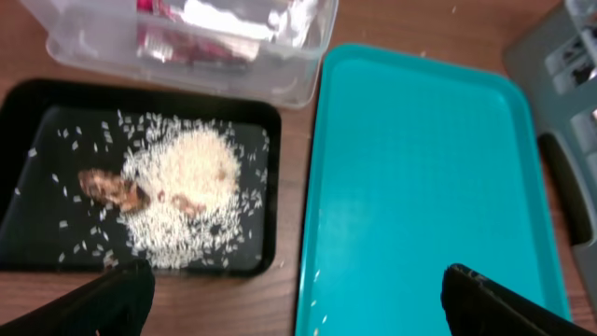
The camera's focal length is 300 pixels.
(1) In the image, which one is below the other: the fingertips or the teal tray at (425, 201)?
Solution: the fingertips
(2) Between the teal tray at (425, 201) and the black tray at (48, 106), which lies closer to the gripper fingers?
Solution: the teal tray
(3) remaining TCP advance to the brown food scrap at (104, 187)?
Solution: 17.8 cm
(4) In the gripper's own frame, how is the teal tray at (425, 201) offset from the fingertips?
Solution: right 15.3 cm, down 12.4 cm, forward 24.1 cm
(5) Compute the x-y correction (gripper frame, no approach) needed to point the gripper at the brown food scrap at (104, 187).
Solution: left 18.5 cm, down 6.9 cm
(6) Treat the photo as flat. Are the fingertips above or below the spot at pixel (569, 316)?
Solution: above
